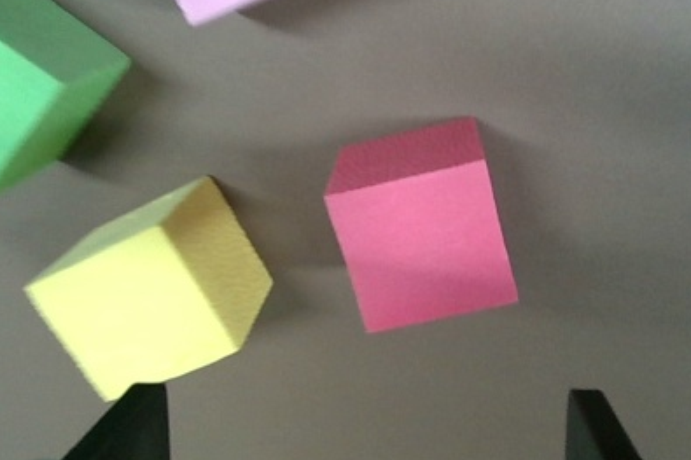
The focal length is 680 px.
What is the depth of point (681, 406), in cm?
34.2
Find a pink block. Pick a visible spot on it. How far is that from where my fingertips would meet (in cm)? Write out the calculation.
Where the fingertips would meet: pixel (368, 422), depth: about 16.4 cm
Pink block: pixel (411, 202), depth: about 24.7 cm
Ahead = object depth - fingertip depth = 24.7 - 16.4 = 8.3 cm
Right of the fingertips: about 1.1 cm
Down from the fingertips: about -4.9 cm
Distance = sqrt(ahead^2 + right^2 + down^2) = sqrt(8.3^2 + 1.1^2 + (-4.9)^2) = 9.7 cm
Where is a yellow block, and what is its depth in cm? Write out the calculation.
Location: (154, 298)
Opposite edges: (65, 348), (248, 243)
Size in the image = sqrt((248 - 65)^2 + (348 - 243)^2) = 211 px
Physical size: about 8.4 cm
Depth = focal length * physical size / size in the image = 680 * 8.4 / 211 = 27.1 cm
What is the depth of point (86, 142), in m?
0.302
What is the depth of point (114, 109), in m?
0.297
